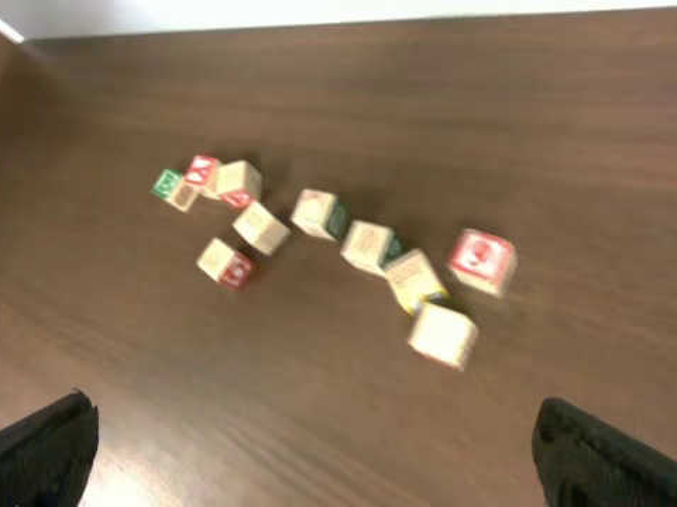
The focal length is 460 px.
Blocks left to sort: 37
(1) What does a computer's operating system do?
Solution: It manages the computer's hardware and lets other programs run on it.
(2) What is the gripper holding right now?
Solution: The gripper isn't holding anything.
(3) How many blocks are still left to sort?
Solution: 37 blocks
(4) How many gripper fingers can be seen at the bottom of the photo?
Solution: Two gripper fingers can be seen.
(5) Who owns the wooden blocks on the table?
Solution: I can't tell from the photo who owns the blocks.
(6) Measure how far the red-trimmed cube at (481, 259) is from the gripper's fingertips. [centimetres] A rough figure will do. Tell me briefly.
Solution: Something like 23 centimetres.
